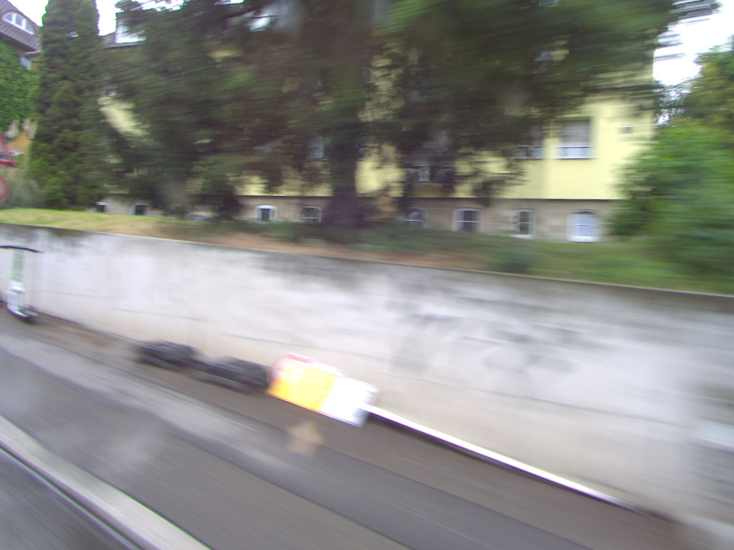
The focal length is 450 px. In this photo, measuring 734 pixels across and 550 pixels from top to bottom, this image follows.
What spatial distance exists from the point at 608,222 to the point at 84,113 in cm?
1230

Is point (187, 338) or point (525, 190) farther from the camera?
point (187, 338)

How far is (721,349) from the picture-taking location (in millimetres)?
2890

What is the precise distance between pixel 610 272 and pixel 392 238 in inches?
145

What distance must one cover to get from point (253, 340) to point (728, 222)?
6.12m

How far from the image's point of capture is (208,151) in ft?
22.0

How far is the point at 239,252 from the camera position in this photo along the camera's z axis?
5711 mm

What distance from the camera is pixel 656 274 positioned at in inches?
189

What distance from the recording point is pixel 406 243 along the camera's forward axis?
7612 mm

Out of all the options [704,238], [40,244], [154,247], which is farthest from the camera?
[40,244]

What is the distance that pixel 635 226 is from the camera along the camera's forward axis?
375 inches

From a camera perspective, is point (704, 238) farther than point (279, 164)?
No

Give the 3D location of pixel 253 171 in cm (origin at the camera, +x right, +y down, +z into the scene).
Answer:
(-149, -132, 614)

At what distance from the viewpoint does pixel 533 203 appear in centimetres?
558

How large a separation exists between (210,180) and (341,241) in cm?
241

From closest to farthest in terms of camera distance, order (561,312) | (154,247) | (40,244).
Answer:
(561,312), (154,247), (40,244)

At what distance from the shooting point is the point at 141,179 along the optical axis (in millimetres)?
7522

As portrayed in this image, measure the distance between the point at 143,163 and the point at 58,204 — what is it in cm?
1232

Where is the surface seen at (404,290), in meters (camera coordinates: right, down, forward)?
(0.37, 0.15, 4.37)

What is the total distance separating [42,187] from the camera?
17301 mm

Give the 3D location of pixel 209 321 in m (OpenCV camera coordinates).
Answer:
(-2.01, 0.59, 5.94)

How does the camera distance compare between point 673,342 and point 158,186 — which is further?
point 158,186

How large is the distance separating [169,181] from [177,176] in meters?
0.14
